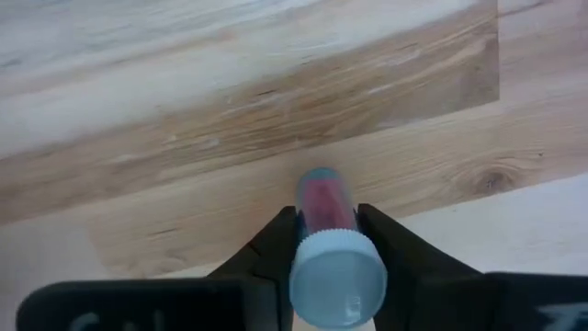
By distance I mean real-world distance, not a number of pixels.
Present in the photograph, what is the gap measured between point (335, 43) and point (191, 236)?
0.347ft

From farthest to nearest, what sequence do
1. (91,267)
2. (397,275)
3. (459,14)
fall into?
(91,267) → (459,14) → (397,275)

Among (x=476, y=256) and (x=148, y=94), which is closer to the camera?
(x=148, y=94)

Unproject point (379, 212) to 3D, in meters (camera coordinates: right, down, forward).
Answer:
(0.027, 0.014, 0.096)

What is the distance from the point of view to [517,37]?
0.388 feet

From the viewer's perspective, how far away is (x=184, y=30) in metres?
0.11

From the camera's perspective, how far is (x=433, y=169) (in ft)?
0.44

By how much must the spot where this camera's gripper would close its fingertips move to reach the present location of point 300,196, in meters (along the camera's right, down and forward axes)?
(-0.009, -0.009, 0.004)

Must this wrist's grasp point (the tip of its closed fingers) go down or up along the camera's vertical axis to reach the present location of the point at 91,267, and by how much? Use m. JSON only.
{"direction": "down", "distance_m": 0.028}

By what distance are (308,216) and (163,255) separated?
87 mm

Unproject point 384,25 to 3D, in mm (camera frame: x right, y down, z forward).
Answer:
(34, -55, 114)

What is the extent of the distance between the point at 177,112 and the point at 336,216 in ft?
0.26

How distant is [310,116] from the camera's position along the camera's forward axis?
12.4cm

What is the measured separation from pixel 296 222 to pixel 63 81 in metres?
0.11

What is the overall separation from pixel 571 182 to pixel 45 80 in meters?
0.23

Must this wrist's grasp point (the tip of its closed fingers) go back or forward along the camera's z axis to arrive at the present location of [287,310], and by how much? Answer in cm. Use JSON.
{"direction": "back", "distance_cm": 2.9}

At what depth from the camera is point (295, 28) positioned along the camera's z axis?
113mm

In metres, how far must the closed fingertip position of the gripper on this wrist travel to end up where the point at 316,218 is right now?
0.02

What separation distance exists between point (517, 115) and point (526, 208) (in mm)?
48

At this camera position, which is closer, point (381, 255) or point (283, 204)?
point (381, 255)

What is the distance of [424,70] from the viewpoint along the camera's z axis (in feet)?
0.40

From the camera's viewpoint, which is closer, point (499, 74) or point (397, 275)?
point (397, 275)

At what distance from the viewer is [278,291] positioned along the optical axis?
6.9 cm

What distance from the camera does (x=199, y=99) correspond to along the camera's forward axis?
12.0 centimetres

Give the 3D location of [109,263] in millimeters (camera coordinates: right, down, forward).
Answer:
(-90, 45, 142)

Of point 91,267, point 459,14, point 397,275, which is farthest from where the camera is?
point 91,267

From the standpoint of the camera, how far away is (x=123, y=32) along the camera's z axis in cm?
11.1
